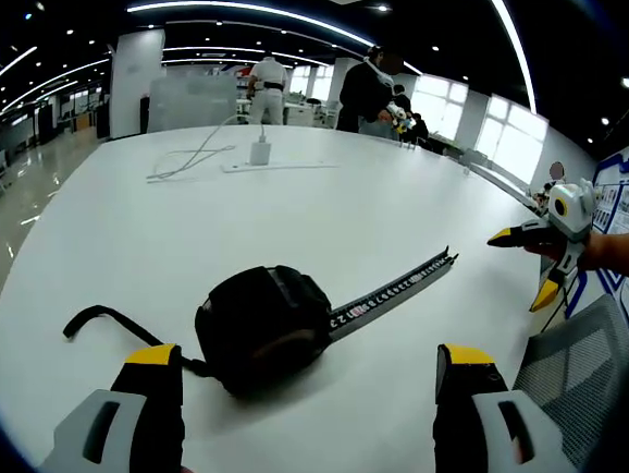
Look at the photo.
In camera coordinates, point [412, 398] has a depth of 144mm.
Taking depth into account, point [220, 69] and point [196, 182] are 6809mm apart.
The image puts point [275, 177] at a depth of 463mm.
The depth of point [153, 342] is 128mm.
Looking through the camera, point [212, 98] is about 882mm away.
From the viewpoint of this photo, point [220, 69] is 4793mm away.
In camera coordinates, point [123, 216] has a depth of 264mm.
